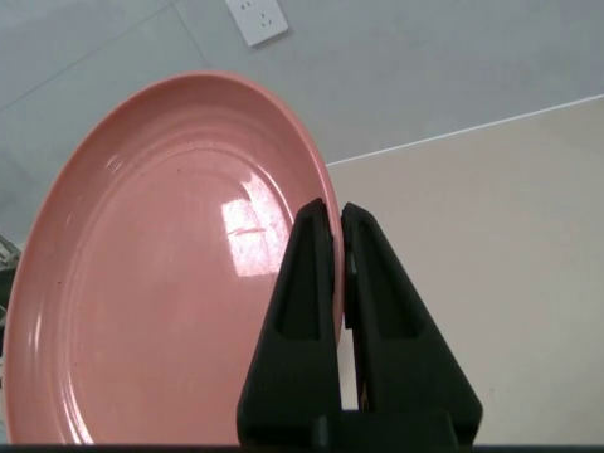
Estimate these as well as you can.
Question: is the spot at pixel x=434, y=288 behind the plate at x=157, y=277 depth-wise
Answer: yes

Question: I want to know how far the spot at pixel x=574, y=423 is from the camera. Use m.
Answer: 0.308 m

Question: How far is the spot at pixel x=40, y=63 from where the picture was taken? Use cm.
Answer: 84.2 cm

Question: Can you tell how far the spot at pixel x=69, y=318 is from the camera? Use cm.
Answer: 17.6 cm

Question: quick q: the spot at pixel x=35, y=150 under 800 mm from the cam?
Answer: no

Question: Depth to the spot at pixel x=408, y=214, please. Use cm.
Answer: 59.7 cm

